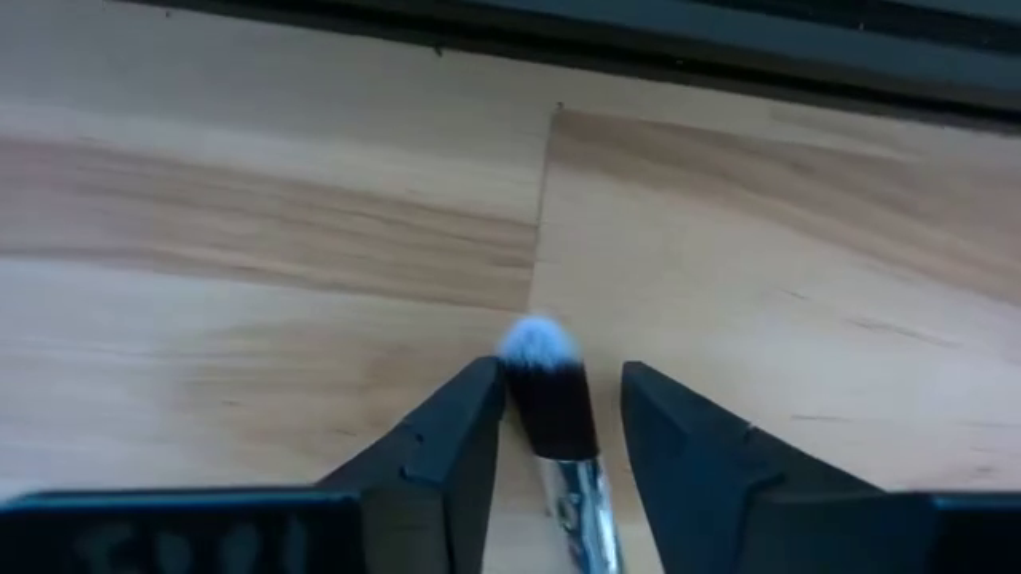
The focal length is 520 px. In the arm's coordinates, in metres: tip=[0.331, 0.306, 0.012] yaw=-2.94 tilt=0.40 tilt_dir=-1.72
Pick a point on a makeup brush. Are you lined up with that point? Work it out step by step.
Makeup brush: at (536, 351)
Where the gripper would land: (562, 381)
Offset right in the picture ≈ -0.008 m
Offset up in the picture ≈ 0.008 m
Picture right, in the arm's axes = (cos(yaw), sin(yaw)) = (cos(-2.94), sin(-2.94)) = (-0.980, -0.200)
Picture up, in the arm's axes = (-sin(yaw), cos(yaw)) = (0.200, -0.980)
Move = offset right * picture right + offset up * picture up = -0.008 * (-0.980, -0.200) + 0.008 * (0.200, -0.980) = (0.009, -0.006) m
Target = tip + move = (0.331, 0.306) + (0.009, -0.006) = (0.340, 0.300) m
Length of the move = sqrt(0.009^2 + (-0.006)^2) = 0.011 m
Lined up (within 0.02 m)? 0.011 < 0.02, so yes
